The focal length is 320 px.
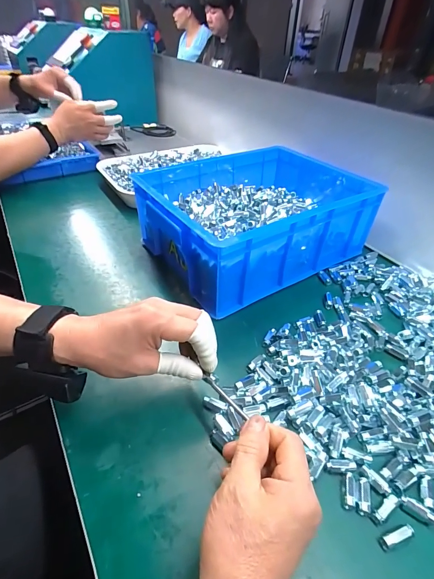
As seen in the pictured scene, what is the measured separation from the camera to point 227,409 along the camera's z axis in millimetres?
342

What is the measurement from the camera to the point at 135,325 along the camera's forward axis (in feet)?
0.935

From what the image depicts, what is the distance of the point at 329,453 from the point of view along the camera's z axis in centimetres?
31.1

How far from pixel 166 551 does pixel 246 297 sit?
300mm

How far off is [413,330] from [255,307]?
0.214 m

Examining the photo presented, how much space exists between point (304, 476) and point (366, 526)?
0.099 metres

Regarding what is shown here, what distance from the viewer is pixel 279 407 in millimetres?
346

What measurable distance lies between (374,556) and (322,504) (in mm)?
49

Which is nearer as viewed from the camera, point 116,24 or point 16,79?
point 16,79

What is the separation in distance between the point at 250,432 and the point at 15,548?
1.041ft

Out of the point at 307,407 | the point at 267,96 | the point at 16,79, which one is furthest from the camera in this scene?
the point at 16,79

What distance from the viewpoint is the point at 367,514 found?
0.905 feet

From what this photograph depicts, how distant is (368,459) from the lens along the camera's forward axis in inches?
12.14

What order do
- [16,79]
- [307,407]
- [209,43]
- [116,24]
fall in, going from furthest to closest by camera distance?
[209,43] → [116,24] → [16,79] → [307,407]

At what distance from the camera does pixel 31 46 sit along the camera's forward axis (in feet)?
4.826

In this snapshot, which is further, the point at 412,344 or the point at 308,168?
the point at 308,168

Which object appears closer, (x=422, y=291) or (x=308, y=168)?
(x=422, y=291)

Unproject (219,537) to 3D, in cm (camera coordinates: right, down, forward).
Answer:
(0.2, 16.1, 20.9)

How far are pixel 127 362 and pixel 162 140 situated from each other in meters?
0.964

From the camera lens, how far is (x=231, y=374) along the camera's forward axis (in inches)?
14.88

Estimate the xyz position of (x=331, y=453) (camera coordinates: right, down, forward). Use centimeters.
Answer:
(11.0, 15.8, 31.1)

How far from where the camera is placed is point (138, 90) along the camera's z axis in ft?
3.849

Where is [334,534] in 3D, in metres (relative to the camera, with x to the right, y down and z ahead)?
(0.098, 0.204, 0.268)
